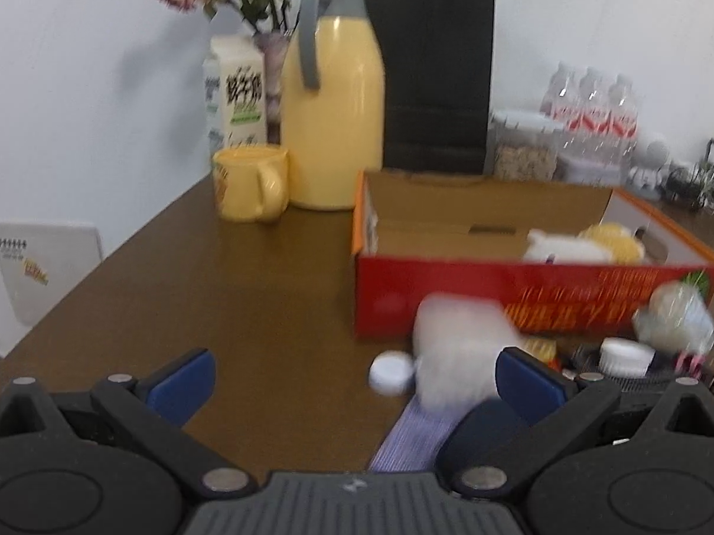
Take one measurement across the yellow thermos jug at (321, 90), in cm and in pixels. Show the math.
True size ~ 13.3 cm
Endpoints: (282, 90), (384, 90)
Size in the image = 384 - 282 = 102 px
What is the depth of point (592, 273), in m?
0.292
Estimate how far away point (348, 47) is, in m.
0.512
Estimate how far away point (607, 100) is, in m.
0.708
